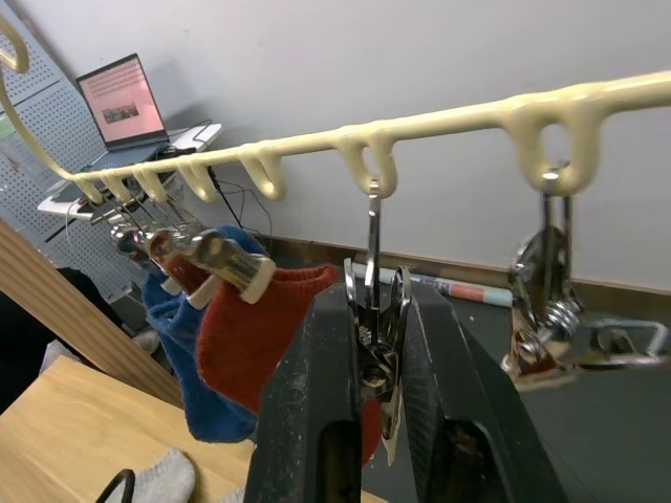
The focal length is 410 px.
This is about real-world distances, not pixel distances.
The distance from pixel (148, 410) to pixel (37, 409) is 7.1 inches.
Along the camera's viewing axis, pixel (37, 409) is 19.2 inches out.
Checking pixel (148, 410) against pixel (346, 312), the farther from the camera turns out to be pixel (148, 410).
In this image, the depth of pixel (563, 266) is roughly 3.9 inches.
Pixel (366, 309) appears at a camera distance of 3.6 inches.
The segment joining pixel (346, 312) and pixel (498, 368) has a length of 1.1 inches.
